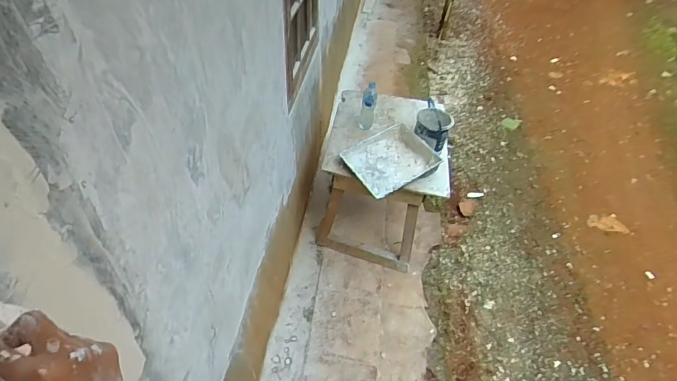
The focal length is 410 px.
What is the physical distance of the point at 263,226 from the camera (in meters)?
1.31

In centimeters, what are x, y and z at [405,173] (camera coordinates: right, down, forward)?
(28.2, -7.3, 170.8)

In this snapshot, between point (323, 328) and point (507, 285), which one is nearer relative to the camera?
point (323, 328)

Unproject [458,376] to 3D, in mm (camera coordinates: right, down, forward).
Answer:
(533, 825, 1798)

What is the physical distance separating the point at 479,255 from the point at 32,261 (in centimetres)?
220.0

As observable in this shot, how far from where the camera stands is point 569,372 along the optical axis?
1844 millimetres

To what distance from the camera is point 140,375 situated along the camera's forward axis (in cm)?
63.6

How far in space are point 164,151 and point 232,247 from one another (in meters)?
0.42

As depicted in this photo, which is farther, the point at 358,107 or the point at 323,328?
the point at 358,107

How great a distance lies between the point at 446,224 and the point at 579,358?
3.089ft

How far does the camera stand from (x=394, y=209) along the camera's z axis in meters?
2.27

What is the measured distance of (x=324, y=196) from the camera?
2344 mm

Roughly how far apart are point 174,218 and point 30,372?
420 mm

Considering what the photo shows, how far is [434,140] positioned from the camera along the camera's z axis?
5.948 feet

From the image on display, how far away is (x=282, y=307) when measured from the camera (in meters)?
1.81

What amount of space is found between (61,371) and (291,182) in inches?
54.69

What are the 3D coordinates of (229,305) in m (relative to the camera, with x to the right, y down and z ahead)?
(-0.281, 0.295, 1.045)

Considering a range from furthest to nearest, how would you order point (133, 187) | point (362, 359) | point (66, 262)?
point (362, 359) > point (133, 187) > point (66, 262)

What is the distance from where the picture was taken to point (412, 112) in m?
2.11

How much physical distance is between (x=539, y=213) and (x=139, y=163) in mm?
2556

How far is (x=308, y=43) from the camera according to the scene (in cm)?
183.4

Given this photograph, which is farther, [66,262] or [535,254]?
[535,254]

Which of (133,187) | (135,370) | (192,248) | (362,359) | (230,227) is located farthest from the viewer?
(362,359)
